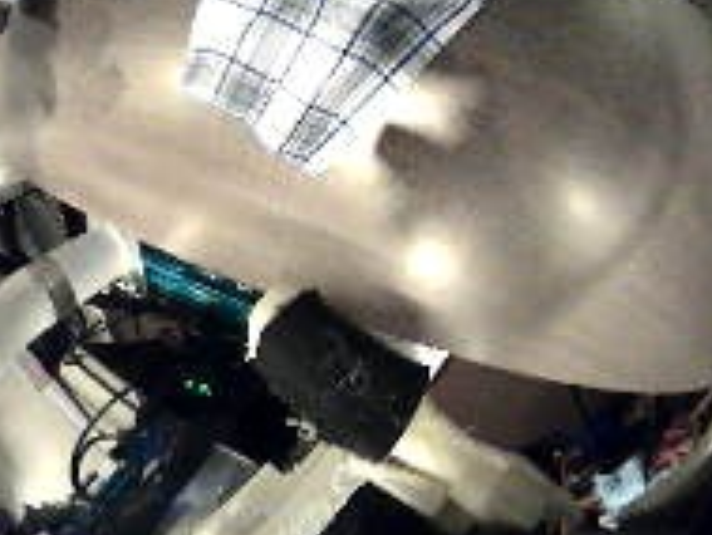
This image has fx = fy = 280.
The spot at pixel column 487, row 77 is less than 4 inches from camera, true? no
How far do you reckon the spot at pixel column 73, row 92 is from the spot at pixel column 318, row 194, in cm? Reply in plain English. Straight-line distance, the spot at pixel column 73, row 92 to the spot at pixel column 318, row 194: 27.0 centimetres.
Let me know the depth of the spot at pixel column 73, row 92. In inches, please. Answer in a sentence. Looking through the camera, the spot at pixel column 73, row 92 is about 5.9 inches away.
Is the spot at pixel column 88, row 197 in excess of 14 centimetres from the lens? yes
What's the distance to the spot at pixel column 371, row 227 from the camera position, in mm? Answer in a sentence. Along the camera's viewing axis, the spot at pixel column 371, row 227 is 190 millimetres out.
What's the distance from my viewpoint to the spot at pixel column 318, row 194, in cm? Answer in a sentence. The z-distance from the camera to the spot at pixel column 318, row 194 is 18.3 centimetres.
